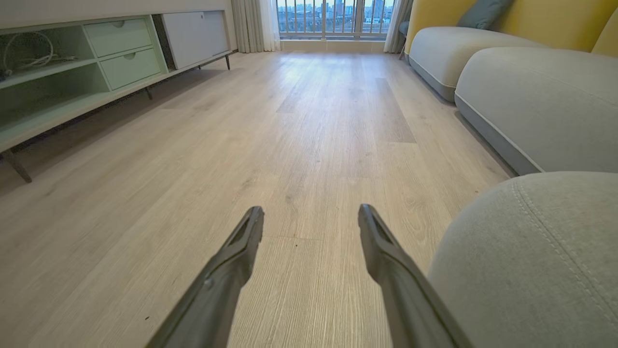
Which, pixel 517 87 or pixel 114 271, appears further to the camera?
pixel 517 87

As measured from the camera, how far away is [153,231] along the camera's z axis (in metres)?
0.683

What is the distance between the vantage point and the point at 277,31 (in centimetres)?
325.8

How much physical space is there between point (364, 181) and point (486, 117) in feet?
2.086

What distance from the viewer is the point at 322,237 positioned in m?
0.657

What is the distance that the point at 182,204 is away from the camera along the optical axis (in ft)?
2.550

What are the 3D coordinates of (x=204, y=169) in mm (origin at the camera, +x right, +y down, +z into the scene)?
(-404, -16, 943)

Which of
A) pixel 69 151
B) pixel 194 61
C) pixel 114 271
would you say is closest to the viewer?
pixel 114 271

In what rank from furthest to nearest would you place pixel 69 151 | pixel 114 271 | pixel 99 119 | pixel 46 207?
pixel 99 119
pixel 69 151
pixel 46 207
pixel 114 271

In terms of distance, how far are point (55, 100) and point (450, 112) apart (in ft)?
6.766

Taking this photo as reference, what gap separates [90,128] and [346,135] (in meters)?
1.401

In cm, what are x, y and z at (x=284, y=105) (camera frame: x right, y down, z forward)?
(-15.4, -44.2, 154.9)

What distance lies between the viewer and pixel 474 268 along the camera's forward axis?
0.277 m

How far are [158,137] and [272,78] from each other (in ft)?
4.009

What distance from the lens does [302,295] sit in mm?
526

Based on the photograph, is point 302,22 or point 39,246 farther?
point 302,22

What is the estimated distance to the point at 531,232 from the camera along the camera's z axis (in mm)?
231

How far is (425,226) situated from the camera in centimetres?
68.1

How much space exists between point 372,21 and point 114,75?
10.636 feet

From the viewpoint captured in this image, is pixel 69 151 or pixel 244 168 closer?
pixel 244 168

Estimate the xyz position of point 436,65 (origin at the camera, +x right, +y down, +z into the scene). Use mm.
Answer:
(859, -730, 1604)

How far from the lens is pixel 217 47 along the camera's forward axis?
6.922 feet

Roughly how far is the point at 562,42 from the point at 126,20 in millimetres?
2391
